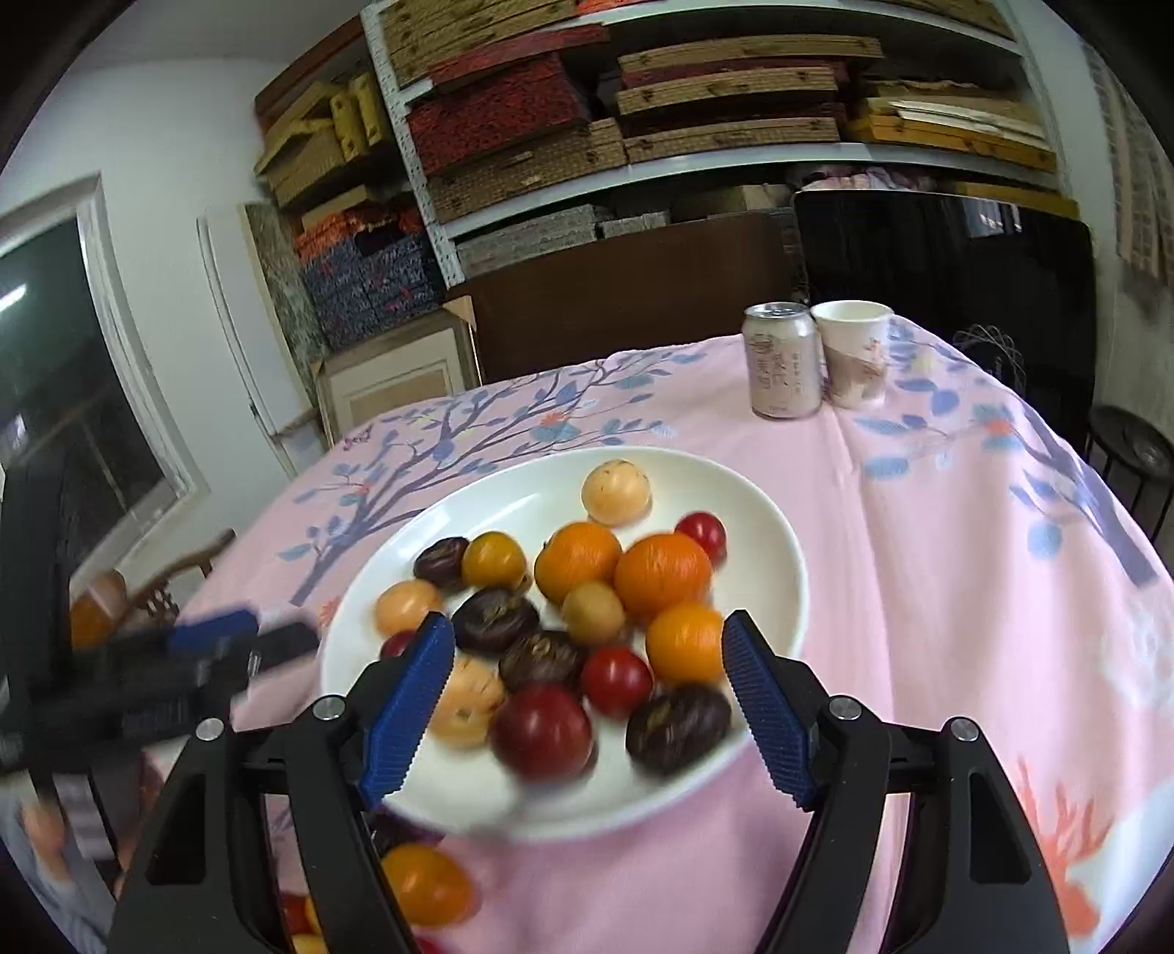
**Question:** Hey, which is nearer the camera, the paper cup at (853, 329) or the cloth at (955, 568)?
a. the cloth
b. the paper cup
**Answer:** a

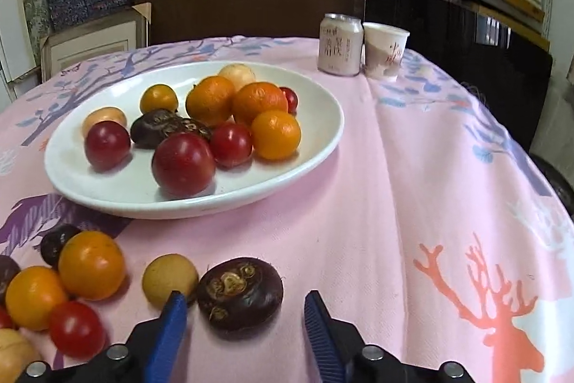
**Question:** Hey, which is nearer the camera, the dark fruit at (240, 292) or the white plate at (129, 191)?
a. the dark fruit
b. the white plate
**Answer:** a

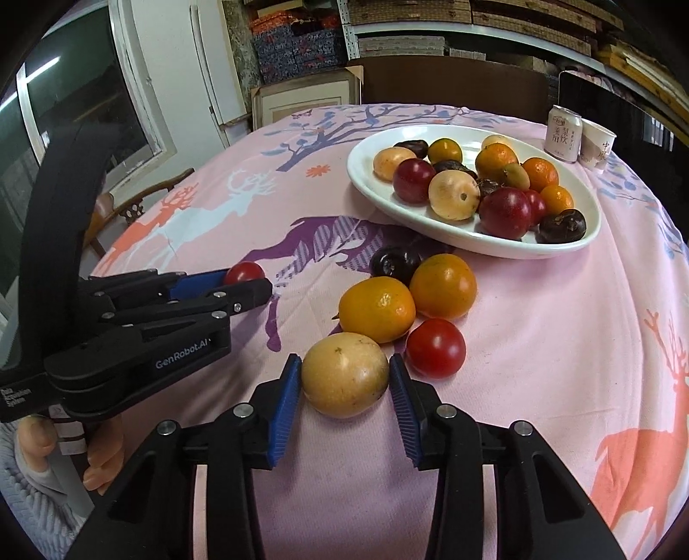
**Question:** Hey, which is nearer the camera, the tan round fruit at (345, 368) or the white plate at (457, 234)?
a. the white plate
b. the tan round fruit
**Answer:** b

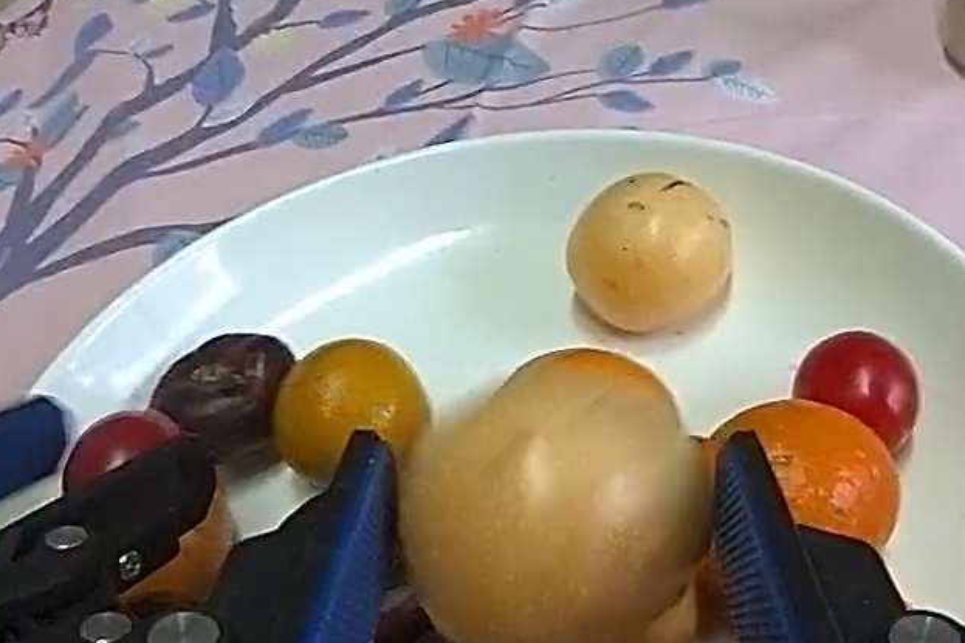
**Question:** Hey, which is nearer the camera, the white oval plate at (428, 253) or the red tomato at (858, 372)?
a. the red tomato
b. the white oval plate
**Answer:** a

